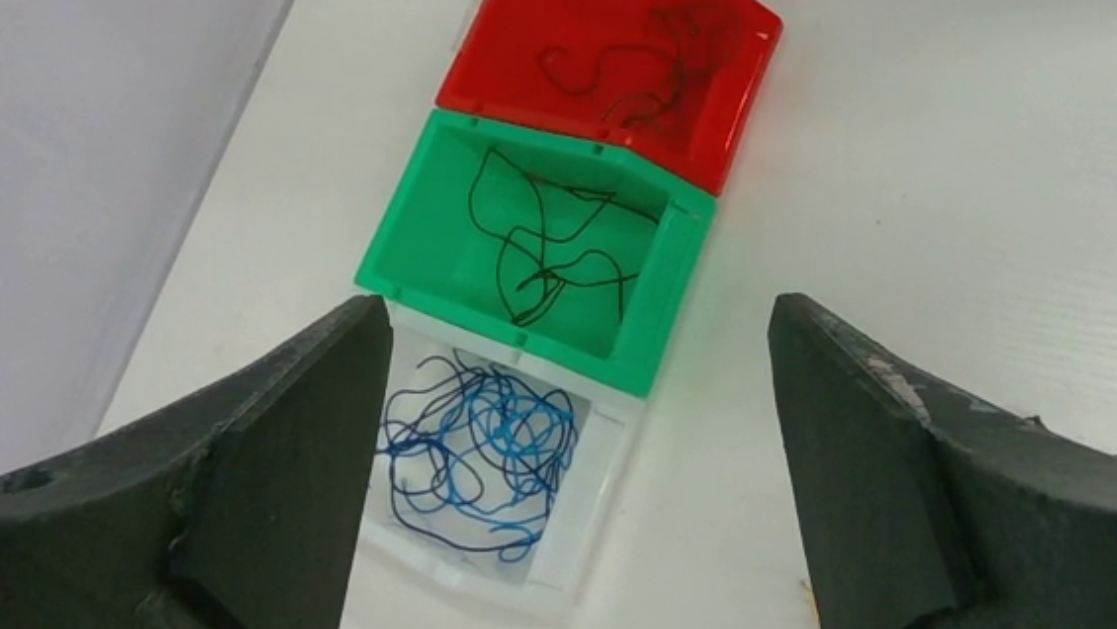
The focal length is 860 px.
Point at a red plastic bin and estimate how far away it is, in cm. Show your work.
Location: (619, 62)
Endpoints: (478, 6), (753, 94)
Apparent size = √((753 − 478)² + (94 − 6)²) = 289 px
Real size ≈ 18.3 cm
Distance from the camera = focal length × real size / apparent size = 860 × 18.3 / 289 = 54.5 cm
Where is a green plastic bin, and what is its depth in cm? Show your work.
Location: (572, 297)
Endpoints: (399, 182), (683, 294)
Apparent size = √((683 − 399)² + (294 − 182)²) = 305 px
Real size ≈ 18.3 cm
Distance from the camera = focal length × real size / apparent size = 860 × 18.3 / 305 = 51.6 cm
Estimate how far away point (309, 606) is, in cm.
10.6
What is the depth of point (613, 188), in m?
0.511
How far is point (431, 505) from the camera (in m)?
0.511
